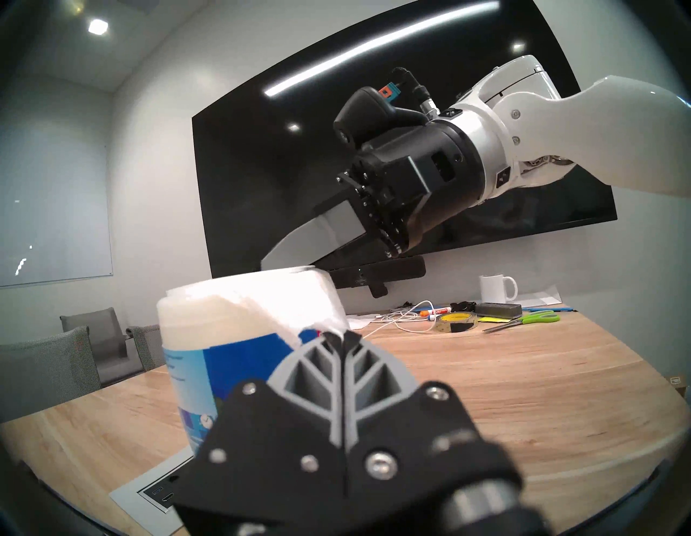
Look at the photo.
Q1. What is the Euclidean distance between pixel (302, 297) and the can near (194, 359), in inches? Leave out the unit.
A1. 2.5

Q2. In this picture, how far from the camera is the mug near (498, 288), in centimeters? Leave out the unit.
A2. 79.8

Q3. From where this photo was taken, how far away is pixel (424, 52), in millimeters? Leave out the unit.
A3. 812

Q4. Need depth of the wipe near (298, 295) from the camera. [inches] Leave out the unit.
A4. 5.6

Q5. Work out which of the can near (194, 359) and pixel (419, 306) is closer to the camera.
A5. can near (194, 359)

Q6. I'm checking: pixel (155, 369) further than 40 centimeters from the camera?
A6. yes

